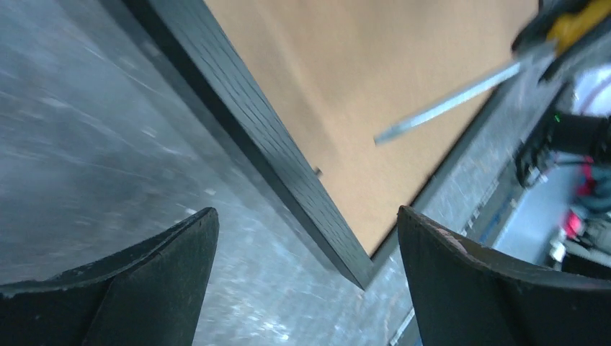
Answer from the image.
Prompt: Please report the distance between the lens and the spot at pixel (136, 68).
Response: about 12.8 cm

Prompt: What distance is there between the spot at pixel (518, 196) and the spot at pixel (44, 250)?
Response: about 56.9 cm

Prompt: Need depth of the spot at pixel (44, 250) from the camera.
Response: about 12.5 cm

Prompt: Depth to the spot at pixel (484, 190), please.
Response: about 40.5 cm

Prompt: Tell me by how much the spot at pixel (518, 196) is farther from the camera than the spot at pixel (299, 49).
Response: about 33.4 cm

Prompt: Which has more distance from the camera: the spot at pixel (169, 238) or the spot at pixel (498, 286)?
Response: the spot at pixel (169, 238)

